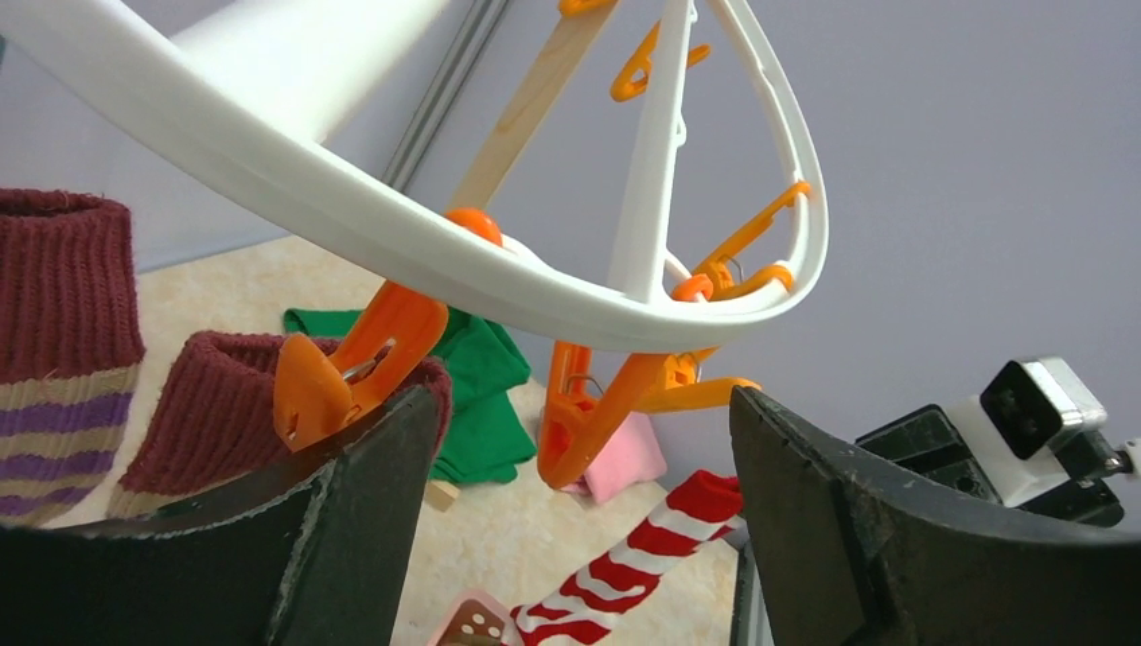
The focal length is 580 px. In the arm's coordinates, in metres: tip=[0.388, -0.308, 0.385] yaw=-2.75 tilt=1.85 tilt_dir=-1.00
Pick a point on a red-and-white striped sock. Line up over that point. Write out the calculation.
Red-and-white striped sock: pixel (576, 615)
Going straight down, the gripper lands at: (579, 398)
Offset right in the picture ~ 0.121 m
Offset up in the picture ~ 0.087 m (measured in the arm's xy plane; from this camera angle, the point appears below the landing spot)
Picture right, in the arm's axes = (cos(yaw), sin(yaw)) = (cos(-2.75), sin(-2.75)) = (-0.924, -0.382)
Picture up, in the arm's axes = (-sin(yaw), cos(yaw)) = (0.382, -0.924)
Move = offset right * picture right + offset up * picture up = 0.121 * (-0.924, -0.382) + 0.087 * (0.382, -0.924) = (-0.079, -0.127) m
New position = tip + move = (0.388, -0.308) + (-0.079, -0.127) = (0.309, -0.435) m
Distance to move = sqrt((-0.079)**2 + (-0.127)**2) = 0.150 m
Already lined up (within 0.02 m)? 0.150 >= 0.02, so no
